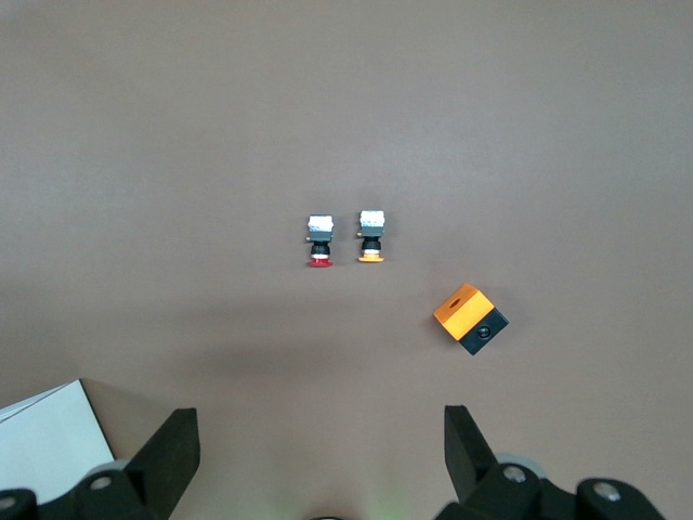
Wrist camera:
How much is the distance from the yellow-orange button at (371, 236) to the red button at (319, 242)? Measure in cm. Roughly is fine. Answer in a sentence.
The distance is about 8 cm.

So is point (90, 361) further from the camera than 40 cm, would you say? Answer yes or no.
Yes.

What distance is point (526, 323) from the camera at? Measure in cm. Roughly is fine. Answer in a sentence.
The depth is 66 cm.

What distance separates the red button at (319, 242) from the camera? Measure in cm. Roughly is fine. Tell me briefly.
64 cm.

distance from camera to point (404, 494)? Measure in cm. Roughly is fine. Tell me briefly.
About 70 cm.

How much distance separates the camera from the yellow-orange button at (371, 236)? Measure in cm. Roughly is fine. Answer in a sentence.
That's 63 cm.

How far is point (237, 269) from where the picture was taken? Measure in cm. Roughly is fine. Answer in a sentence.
It's 67 cm away.

